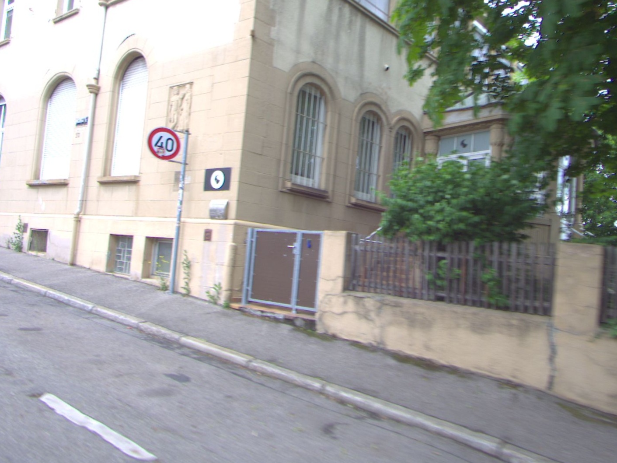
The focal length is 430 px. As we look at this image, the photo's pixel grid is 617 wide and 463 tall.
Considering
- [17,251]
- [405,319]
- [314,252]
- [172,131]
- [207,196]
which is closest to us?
[405,319]

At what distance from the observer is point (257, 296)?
751 centimetres

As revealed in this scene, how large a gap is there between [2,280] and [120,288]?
2270 millimetres

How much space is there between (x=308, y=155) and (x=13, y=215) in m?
9.20

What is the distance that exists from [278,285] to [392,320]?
224cm

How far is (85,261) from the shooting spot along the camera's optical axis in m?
10.3

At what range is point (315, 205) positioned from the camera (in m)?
8.90

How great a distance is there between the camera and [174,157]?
27.2ft

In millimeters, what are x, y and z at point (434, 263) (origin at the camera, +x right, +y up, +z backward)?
(1674, -407, -5565)

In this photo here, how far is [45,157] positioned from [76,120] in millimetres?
2049

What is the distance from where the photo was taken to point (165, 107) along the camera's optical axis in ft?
30.2

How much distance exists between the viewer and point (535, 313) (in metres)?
4.72

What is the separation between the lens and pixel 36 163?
12578 millimetres

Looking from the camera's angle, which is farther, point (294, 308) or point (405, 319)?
point (294, 308)

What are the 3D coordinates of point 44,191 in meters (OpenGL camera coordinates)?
(-6.83, 0.99, -11.99)

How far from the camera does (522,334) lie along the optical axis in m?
4.67

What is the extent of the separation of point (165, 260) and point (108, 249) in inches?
79.2

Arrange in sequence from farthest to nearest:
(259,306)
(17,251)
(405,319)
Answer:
(17,251), (259,306), (405,319)

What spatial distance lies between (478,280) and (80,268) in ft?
29.1

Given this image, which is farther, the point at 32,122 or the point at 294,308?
the point at 32,122

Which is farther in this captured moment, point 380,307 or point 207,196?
point 207,196

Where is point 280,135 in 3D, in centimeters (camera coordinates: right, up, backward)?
(-51, 176, -834)

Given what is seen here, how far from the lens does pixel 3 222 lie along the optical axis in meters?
13.1
